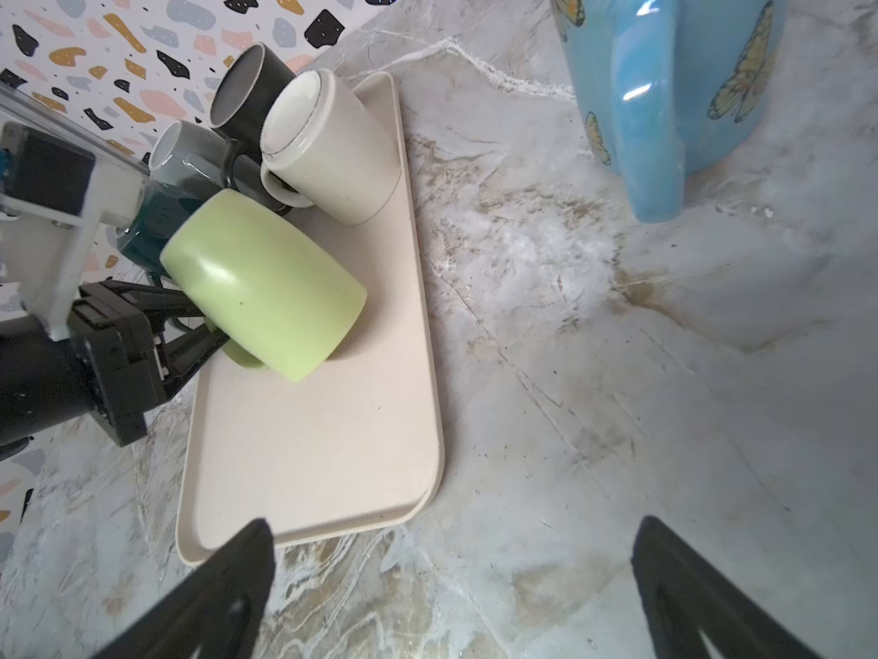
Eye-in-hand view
Question: hey, is the gripper to the right of the green mug @ (266, 286) right now? Return a boolean.
Answer: true

Question: Is the tray @ (324, 457) currently to the right of your hand? Return a boolean.
Answer: false

Question: Seen in this image, does the gripper lie left or right of the white mug @ (329, 149)?
Answer: right

